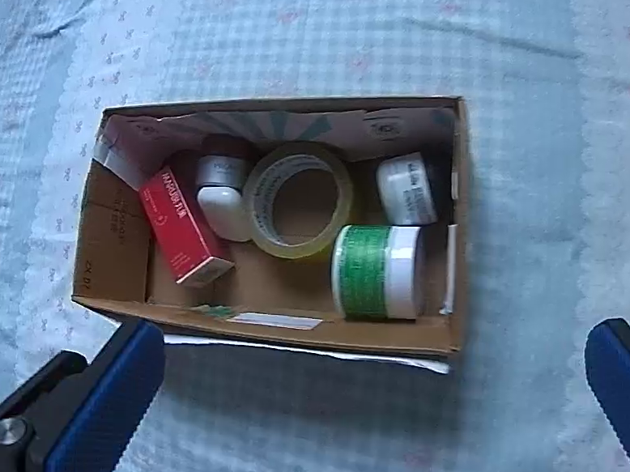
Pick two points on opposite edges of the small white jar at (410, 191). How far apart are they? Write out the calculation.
Physical span: about 3.7 cm
Opposite edges: (380, 197), (431, 187)
Span in the image = sqrt((431 - 380)^2 + (197 - 187)^2) = 52 px
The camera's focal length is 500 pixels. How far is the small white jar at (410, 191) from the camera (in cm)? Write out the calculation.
Depth = focal length * physical span / span in the image = 500 * 3.7 / 52 = 35.6 cm
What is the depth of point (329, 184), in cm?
42.0
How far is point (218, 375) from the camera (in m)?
0.396
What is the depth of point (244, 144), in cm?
41.1
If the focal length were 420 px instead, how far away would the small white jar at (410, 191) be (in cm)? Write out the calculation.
Depth = focal length * physical span / span in the image = 420 * 3.7 / 52 = 29.9 cm
